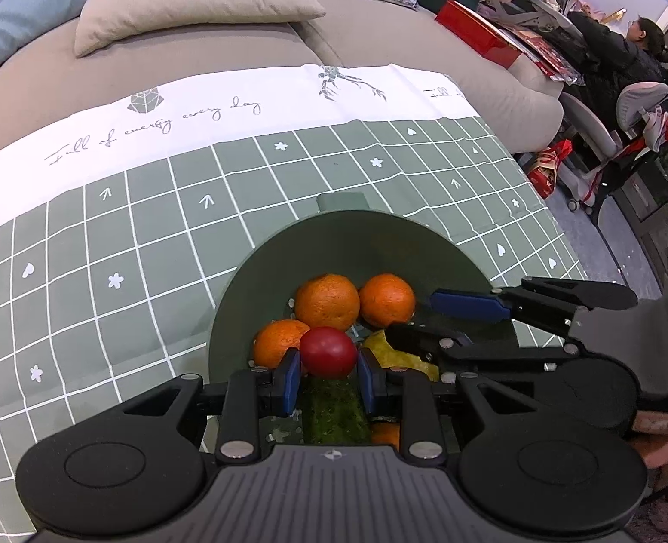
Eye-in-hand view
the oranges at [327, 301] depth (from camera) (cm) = 21
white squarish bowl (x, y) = can't see any white squarish bowl
